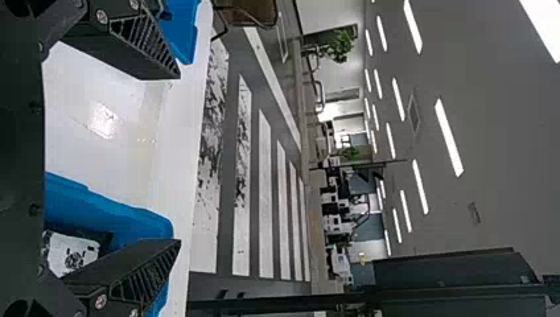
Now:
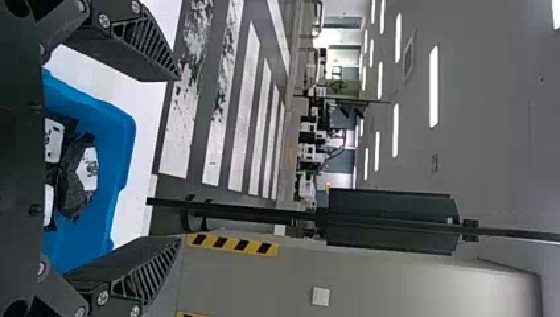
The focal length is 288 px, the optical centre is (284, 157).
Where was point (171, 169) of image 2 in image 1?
[200, 266]
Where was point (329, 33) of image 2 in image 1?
[332, 107]
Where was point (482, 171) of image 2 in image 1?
[533, 213]
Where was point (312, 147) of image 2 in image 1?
[337, 217]
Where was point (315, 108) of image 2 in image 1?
[332, 178]
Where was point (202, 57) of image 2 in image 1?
[220, 148]
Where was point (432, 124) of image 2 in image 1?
[458, 173]
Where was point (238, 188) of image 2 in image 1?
[269, 274]
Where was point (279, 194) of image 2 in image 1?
[312, 274]
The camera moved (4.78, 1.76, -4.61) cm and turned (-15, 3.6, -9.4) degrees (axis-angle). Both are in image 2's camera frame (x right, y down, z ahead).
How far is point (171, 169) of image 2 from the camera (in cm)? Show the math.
Same point in image 1: (200, 266)
Lens distortion: small
With the camera's turn undone = (200, 266) rotated by (15, -3.6, 9.4) degrees = (175, 172)
Shift in x = 175 − 171 = 4 px, too small to triangulate
Depth ≈ 214.8 cm
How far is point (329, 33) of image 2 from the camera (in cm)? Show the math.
Same point in image 1: (332, 107)
Lens distortion: small
With the camera's turn undone = (332, 107) rotated by (15, -3.6, 9.4) degrees = (331, 33)
Shift in x = 331 − 329 = 2 px, too small to triangulate
Depth ≈ 895.7 cm
